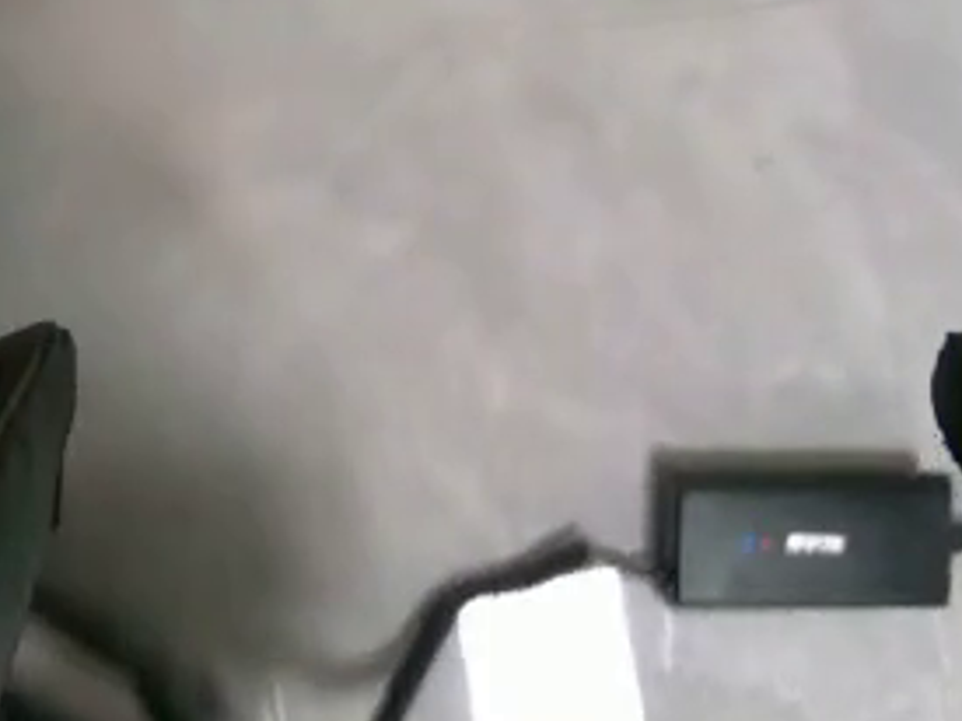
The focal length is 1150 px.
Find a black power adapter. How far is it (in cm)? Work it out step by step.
Pixel: (788, 530)
Edges: (652, 530), (953, 530)
Size in pixels = 953 - 652 = 301 px
Actual size ~ 20.7 cm
Distance from the camera = focal length * actual size / size in pixels = 1150 * 20.7 / 301 = 79.1 cm
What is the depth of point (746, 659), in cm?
81.8
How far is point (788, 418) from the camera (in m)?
0.840
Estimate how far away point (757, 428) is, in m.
0.837
